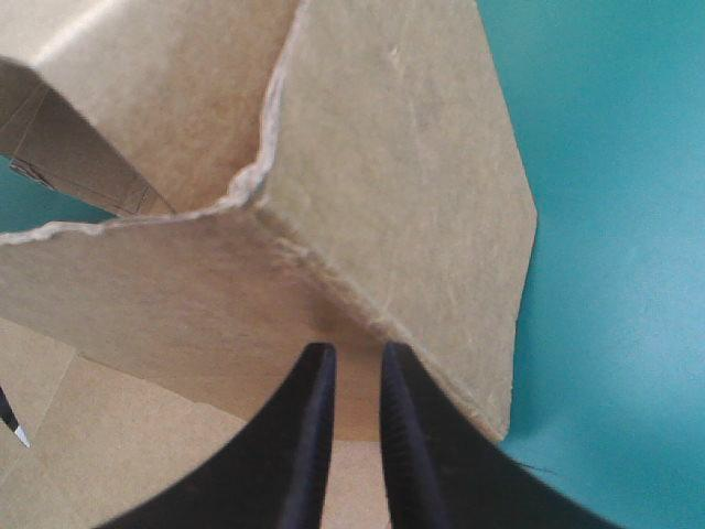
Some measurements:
the spot at x=647, y=478 to the board at x=409, y=198 dist: 15.4cm
the spot at x=459, y=503 depth: 6.5cm
the board at x=409, y=198 or the spot at x=71, y=427 nearer camera: the board at x=409, y=198
the spot at x=647, y=478 depth from viewpoint: 20.2cm
farther from lens, the spot at x=509, y=112 or the spot at x=217, y=501: the spot at x=509, y=112
the spot at x=542, y=220 or the spot at x=446, y=376 in front: the spot at x=446, y=376
